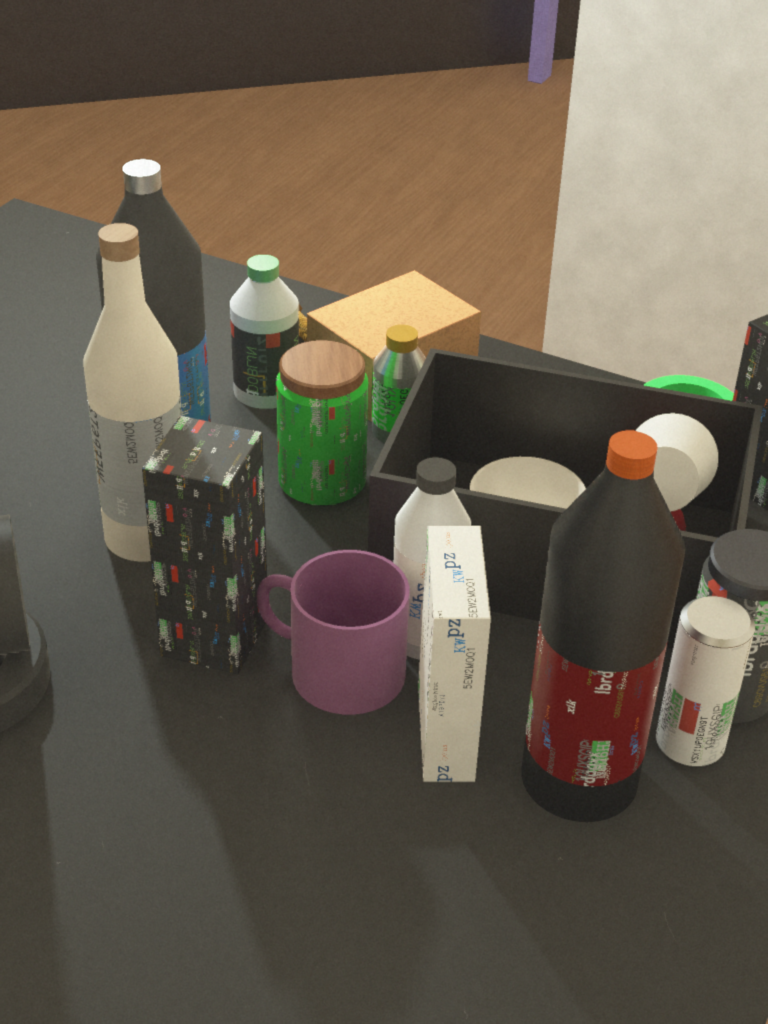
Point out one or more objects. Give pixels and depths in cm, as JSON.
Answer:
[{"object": "cup", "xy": [681, 457], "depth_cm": 118.7}, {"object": "box", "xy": [453, 652], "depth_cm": 102.9}]

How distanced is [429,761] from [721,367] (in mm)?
1631

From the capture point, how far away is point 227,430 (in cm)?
112.7

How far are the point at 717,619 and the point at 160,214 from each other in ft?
1.806

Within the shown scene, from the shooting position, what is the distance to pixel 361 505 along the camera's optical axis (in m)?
1.369

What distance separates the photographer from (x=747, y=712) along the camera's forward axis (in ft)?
3.789

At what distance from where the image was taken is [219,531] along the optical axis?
3.624 feet

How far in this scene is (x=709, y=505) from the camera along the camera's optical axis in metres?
1.372

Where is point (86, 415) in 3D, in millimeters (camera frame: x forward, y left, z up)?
(1468, 294, 95)

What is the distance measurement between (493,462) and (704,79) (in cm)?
120.1

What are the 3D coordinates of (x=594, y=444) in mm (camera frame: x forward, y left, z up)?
(1366, -193, 62)

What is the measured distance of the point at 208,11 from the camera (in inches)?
164.77

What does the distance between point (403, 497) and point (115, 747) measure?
0.303 metres

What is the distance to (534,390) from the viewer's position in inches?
53.08

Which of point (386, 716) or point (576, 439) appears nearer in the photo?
point (386, 716)

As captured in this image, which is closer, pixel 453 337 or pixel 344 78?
pixel 453 337

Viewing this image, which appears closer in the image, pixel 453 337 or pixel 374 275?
pixel 453 337

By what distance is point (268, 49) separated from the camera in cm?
430.2
